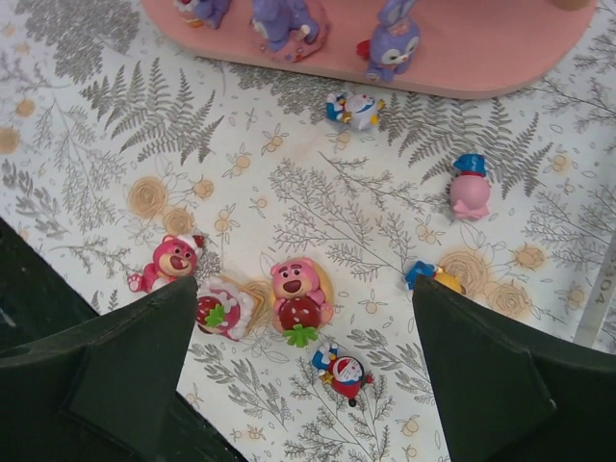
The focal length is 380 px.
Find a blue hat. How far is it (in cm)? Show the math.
Position in the image: (469, 163)
Endpoints: (457, 159), (484, 166)
Span in the image = sqrt((484 - 457)^2 + (166 - 159)^2) = 28 px
Actual span: about 2.1 cm
Depth = focal length * actual span / span in the image = 380 * 2.1 / 28 = 28.5 cm
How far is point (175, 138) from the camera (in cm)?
36.0
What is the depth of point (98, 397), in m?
0.079
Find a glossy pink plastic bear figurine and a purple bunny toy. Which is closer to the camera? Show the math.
Glossy pink plastic bear figurine: at (469, 192), depth: about 29.0 cm
Purple bunny toy: at (390, 48), depth: about 25.9 cm
Depths: 25.9 < 29.0
Closer: purple bunny toy
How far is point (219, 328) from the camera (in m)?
0.289
